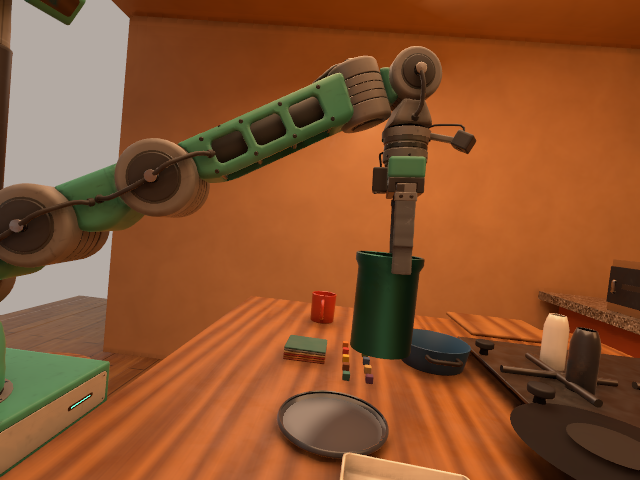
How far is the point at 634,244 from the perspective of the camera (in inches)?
101.77

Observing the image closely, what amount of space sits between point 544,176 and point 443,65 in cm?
114.4

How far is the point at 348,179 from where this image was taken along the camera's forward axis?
271.3cm

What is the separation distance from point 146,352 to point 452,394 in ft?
9.26

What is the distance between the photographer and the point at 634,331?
1742mm

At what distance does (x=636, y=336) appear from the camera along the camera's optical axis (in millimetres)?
1819

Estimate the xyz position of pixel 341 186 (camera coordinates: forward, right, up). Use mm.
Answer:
(2718, 170, 423)

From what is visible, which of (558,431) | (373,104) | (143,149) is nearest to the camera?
(143,149)

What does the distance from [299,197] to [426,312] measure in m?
1.35

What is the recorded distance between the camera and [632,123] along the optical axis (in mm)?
2559

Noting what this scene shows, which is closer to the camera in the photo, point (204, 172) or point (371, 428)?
point (204, 172)

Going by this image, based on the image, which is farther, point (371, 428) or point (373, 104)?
point (371, 428)

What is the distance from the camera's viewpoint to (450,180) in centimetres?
266.1

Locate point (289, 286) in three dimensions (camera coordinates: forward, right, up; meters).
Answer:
(2.771, -0.246, -0.375)

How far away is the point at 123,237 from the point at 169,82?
1.32 m

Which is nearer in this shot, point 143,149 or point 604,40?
point 143,149

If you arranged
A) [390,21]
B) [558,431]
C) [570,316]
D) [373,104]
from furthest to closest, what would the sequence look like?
1. [390,21]
2. [570,316]
3. [558,431]
4. [373,104]

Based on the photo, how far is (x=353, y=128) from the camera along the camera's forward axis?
1.598ft

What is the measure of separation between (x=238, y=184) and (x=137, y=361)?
1646 mm

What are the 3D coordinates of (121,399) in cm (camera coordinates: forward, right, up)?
(57.7, -33.3, -26.8)

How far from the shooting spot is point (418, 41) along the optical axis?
2644mm

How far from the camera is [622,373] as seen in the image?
840 mm

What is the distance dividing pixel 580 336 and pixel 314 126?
0.68 m
